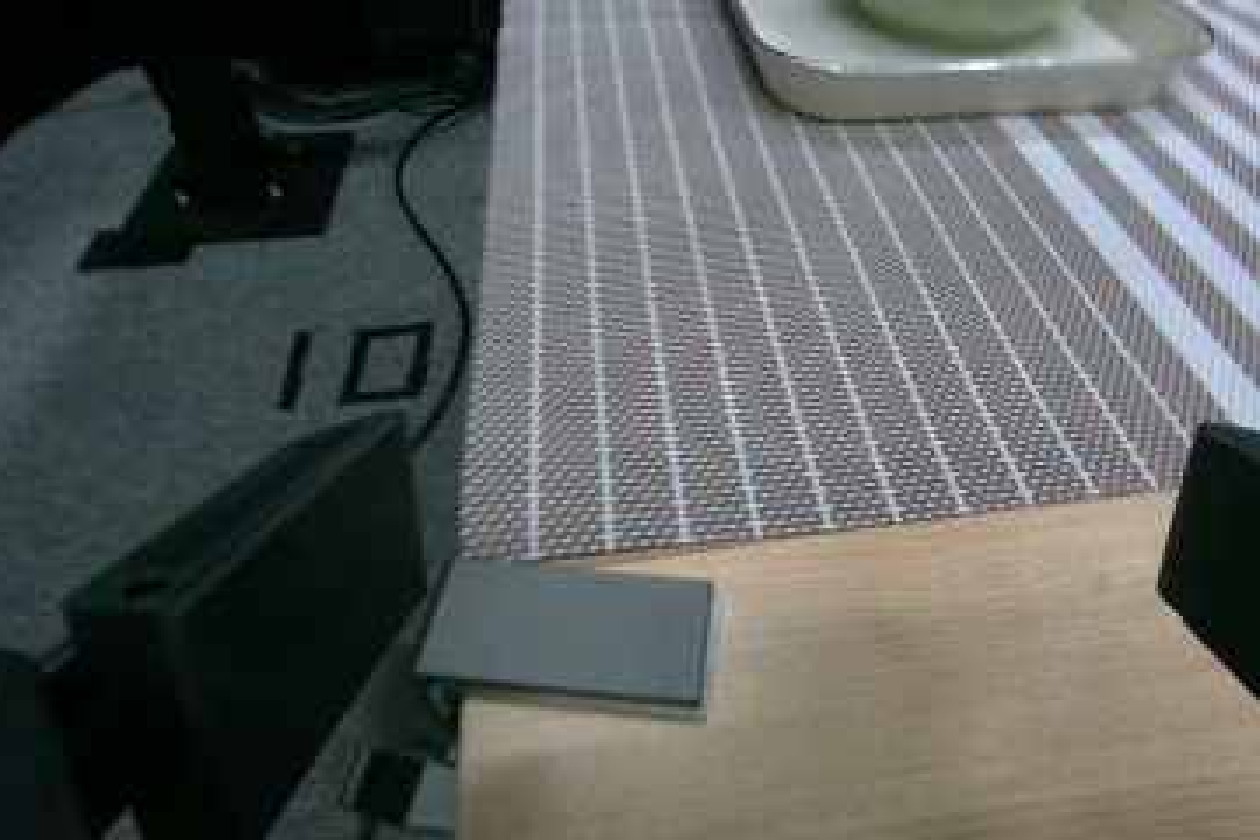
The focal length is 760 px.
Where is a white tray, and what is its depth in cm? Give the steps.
Position in the image: (957, 68)
Endpoints: (754, 59), (1195, 59)
Apparent size = 1195 − 754 = 441 px
Actual size ≈ 13.4 cm
Distance = focal length × actual size / apparent size = 760 × 13.4 / 441 = 23.1 cm
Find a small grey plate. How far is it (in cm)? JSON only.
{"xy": [565, 635], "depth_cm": 11.8}
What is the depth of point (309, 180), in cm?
130.2
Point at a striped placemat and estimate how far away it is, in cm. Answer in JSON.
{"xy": [820, 264], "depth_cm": 18.6}
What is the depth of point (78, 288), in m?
1.115
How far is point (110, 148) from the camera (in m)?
1.363
